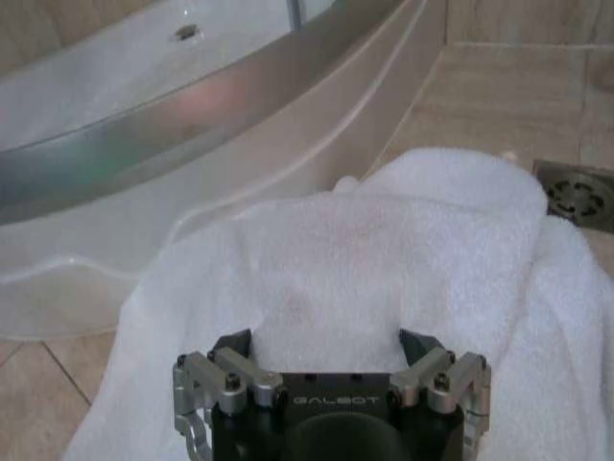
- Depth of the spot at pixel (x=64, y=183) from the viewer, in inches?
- I'd estimate 10.0 in.
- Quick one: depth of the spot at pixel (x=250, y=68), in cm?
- Looks like 27.1 cm.
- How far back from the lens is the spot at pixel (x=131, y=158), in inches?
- Roughly 10.1 in.
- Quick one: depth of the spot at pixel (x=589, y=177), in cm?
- Depth: 39.3 cm.
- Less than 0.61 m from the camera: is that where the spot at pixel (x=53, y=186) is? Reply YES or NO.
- YES
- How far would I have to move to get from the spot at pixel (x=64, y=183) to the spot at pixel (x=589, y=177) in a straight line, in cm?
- Close to 58.0 cm.
